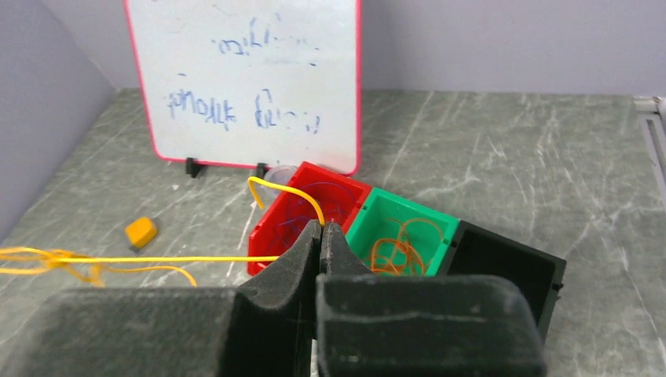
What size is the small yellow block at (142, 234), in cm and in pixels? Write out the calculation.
Actual size ≈ 4.5 cm
Edges: (132, 222), (149, 241)
Size in pixels = √((149 - 132)² + (241 - 222)²) = 25 px
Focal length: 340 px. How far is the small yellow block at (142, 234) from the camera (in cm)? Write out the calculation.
Distance = focal length · actual size / size in pixels = 340 · 4.5 / 25 = 61.2 cm
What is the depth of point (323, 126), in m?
0.528
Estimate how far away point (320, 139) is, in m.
0.537
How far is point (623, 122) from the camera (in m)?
0.540
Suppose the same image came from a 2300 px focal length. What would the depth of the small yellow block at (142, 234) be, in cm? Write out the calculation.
Distance = focal length · actual size / size in pixels = 2300 · 4.5 / 25 = 414.0 cm
